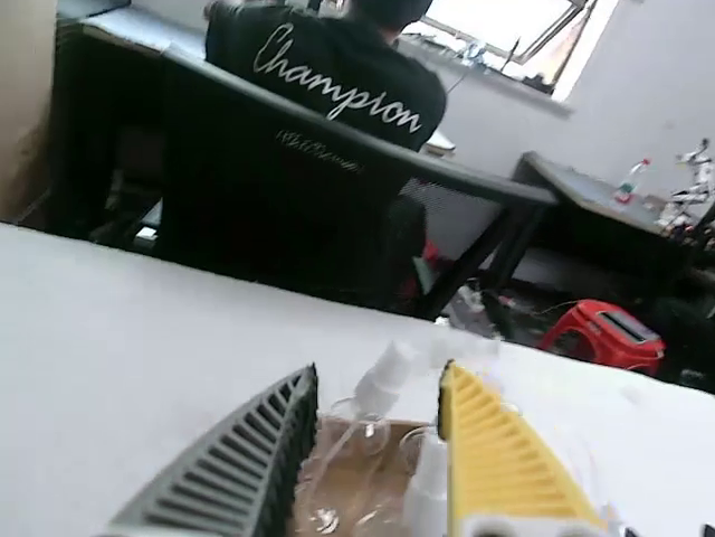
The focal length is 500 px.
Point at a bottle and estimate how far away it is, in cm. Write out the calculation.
Location: (623, 192)
Edge pixels: (619, 203), (640, 161)
Span in the image = sqrt((640 - 619)**2 + (203 - 161)**2) = 47 px
Real span ~ 15.2 cm
Depth = focal length * real span / span in the image = 500 * 15.2 / 47 = 161.7 cm
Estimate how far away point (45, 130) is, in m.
1.310
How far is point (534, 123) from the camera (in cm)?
199.3
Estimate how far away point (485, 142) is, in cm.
200.6
